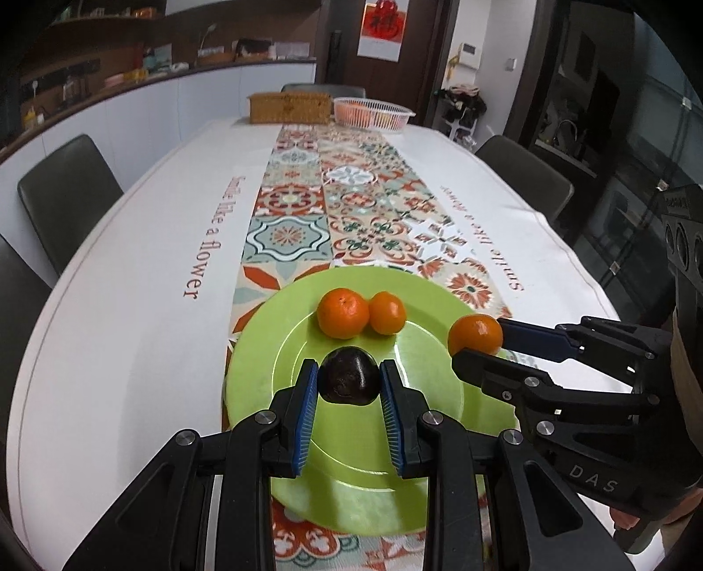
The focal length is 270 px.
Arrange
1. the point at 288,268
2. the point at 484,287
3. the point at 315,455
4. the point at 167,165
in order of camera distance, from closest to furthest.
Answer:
the point at 315,455 < the point at 288,268 < the point at 484,287 < the point at 167,165

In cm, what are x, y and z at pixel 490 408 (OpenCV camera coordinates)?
(10.9, 8.5, 17.6)

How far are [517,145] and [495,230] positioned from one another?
0.451 meters

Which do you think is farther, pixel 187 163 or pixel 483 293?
pixel 187 163

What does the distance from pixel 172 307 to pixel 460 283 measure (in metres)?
0.304

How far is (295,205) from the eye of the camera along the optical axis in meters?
0.354

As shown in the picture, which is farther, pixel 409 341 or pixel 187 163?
pixel 187 163

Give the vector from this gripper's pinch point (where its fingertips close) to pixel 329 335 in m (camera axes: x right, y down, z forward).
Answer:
(-0.014, -0.006, 0.073)

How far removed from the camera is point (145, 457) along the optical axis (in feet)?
0.424

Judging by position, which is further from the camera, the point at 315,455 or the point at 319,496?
the point at 315,455

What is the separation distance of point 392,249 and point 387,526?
27.5 centimetres

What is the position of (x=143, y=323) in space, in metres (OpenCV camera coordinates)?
(-0.194, 0.024, 0.202)

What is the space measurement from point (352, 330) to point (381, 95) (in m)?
2.275

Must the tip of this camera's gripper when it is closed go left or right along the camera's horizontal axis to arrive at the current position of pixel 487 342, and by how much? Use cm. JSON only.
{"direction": "right", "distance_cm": 7.6}

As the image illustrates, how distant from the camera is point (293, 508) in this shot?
11.6cm

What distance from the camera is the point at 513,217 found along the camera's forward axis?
0.448m

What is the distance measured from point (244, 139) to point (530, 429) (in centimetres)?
74.5

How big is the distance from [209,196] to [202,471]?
15.77 inches

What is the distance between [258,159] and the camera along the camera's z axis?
0.466 metres

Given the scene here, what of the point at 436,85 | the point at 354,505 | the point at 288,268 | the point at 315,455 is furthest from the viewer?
the point at 436,85

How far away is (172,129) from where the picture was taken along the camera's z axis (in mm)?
1131

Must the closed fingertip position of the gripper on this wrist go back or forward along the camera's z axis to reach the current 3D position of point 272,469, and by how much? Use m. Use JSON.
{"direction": "back", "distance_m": 0.065}

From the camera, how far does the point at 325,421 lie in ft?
0.560

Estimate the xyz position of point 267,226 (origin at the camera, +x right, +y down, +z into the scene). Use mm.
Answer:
(-100, -88, 314)

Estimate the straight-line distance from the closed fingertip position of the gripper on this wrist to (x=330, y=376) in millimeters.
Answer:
24

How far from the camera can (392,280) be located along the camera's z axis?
24.8cm

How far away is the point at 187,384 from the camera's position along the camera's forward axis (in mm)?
176
